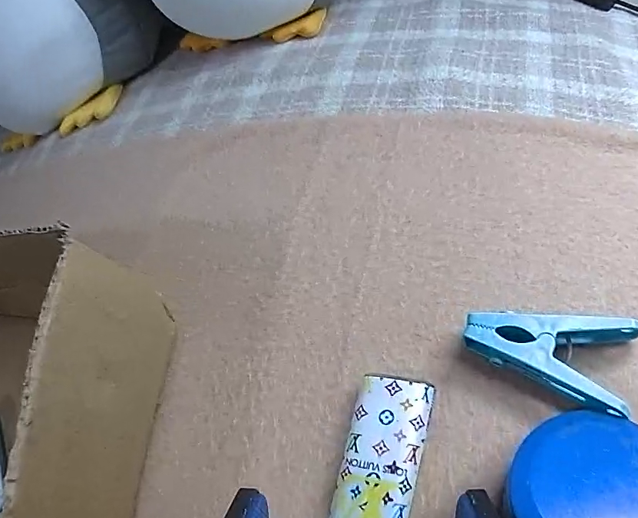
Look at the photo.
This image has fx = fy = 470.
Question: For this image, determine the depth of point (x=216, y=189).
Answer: About 21.5 cm from the camera.

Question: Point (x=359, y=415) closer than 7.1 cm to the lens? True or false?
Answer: false

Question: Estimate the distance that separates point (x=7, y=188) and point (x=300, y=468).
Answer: It's about 33.4 cm.

